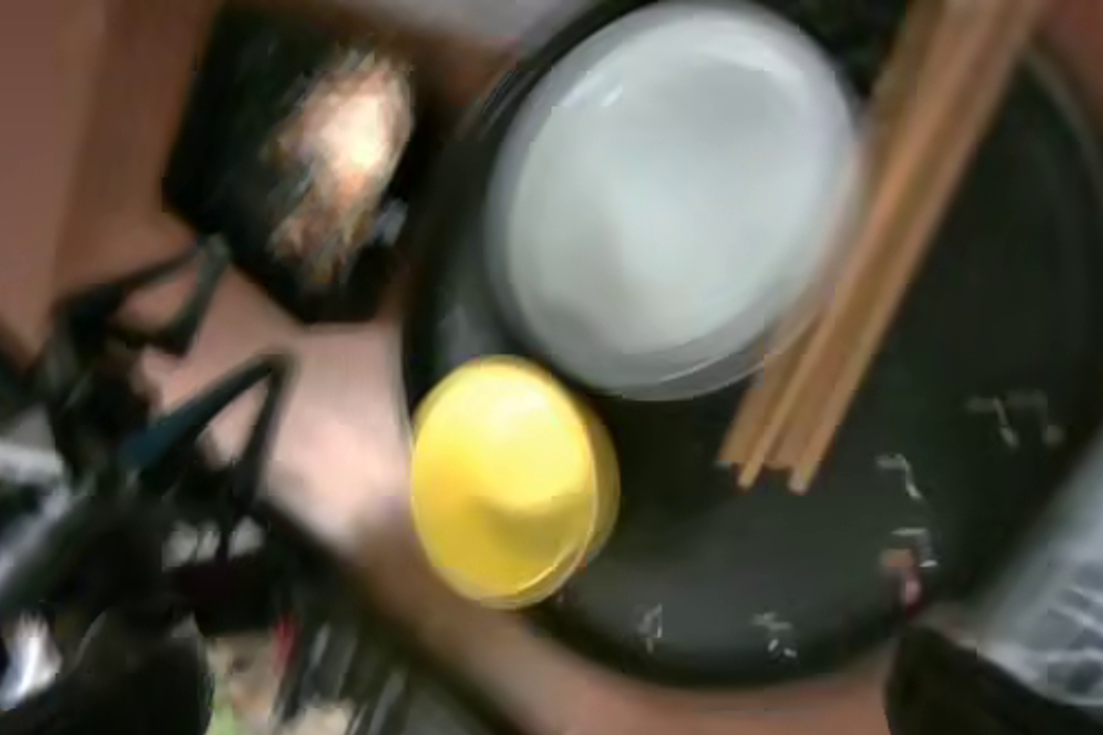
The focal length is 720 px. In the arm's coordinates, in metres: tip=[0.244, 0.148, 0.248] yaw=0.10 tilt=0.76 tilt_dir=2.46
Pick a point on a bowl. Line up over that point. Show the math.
Bowl: pixel (510, 474)
Spot straight below the gripper: (883, 516)
Gap right in the picture ≈ -0.200 m
Gap up in the picture ≈ 0.013 m
Picture right, in the arm's axes = (cos(yaw), sin(yaw)) = (cos(0.10), sin(0.10)) = (0.995, 0.100)
Picture up, in the arm's axes = (-sin(yaw), cos(yaw)) = (-0.100, 0.995)
Move = gap right * picture right + gap up * picture up = -0.200 * (0.995, 0.100) + 0.013 * (-0.100, 0.995) = (-0.200, -0.007) m
New position = tip + move = (0.244, 0.148) + (-0.200, -0.007) = (0.044, 0.141) m
Distance to move = sqrt((-0.200)^2 + (-0.007)^2) = 0.200 m
Already lined up (within 0.02 m)? 0.200 >= 0.02, so no
